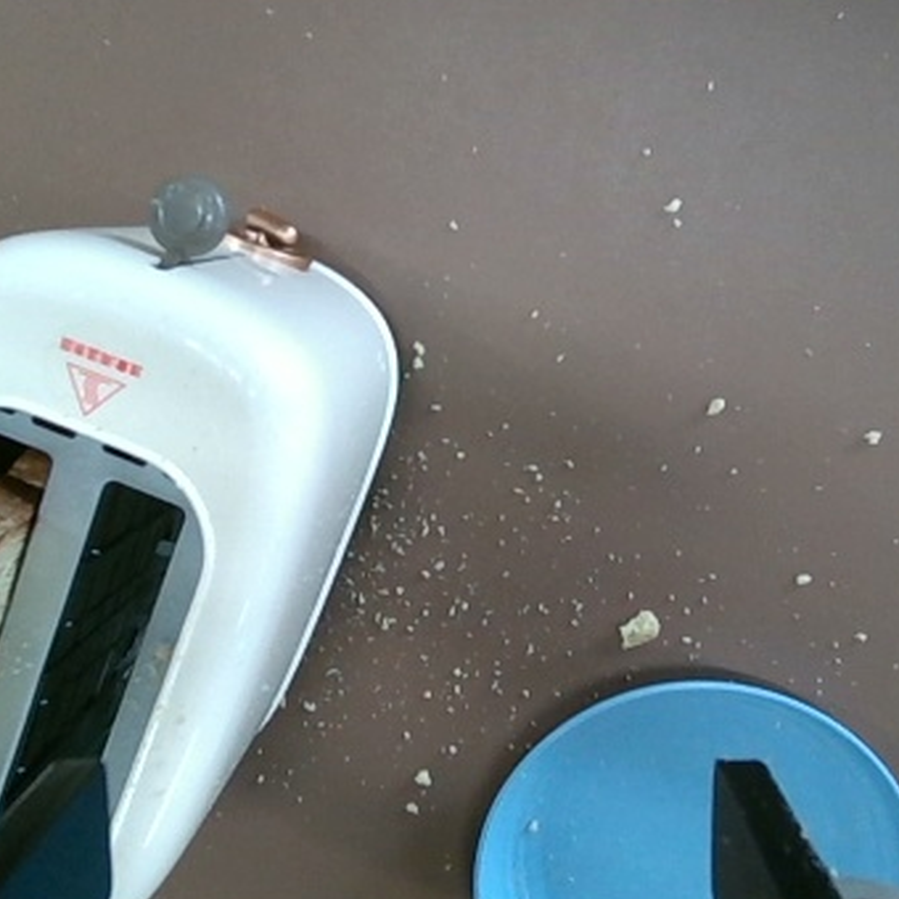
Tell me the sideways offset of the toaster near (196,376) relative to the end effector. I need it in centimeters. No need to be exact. left by 7 centimeters
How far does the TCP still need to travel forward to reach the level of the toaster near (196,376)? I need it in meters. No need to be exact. ~0.12 meters
